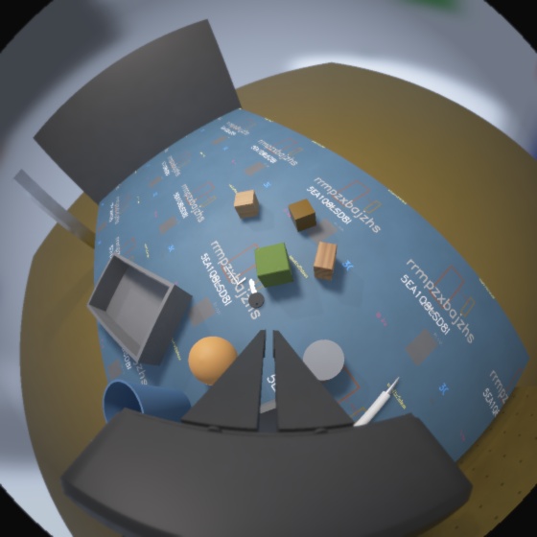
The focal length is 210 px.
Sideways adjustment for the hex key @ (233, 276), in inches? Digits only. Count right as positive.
-2.3

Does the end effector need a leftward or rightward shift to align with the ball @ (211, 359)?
left

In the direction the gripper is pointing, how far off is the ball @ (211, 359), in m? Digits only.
0.049

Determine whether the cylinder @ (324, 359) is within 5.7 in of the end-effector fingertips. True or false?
True

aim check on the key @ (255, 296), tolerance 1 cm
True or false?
False

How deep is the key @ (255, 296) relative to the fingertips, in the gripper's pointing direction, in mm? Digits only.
144

